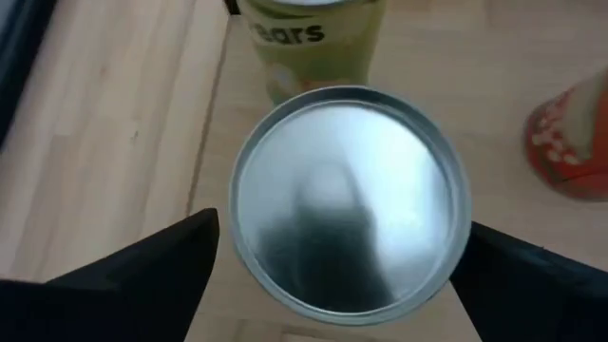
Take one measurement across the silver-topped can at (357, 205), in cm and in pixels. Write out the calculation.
Actual span ~ 6.6 cm
Edges: (231, 214), (469, 198)
Apparent span = sqrt((469 - 231)**2 + (214 - 198)**2) = 239 px
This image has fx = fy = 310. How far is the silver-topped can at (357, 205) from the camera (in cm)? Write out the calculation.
Depth = focal length * actual span / apparent span = 310 * 6.6 / 239 = 8.6 cm
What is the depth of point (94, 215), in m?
0.22
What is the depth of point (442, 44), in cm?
20.4
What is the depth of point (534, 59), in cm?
19.9
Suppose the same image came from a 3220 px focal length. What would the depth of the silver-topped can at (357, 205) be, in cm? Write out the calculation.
Depth = focal length * actual span / apparent span = 3220 * 6.6 / 239 = 88.9 cm
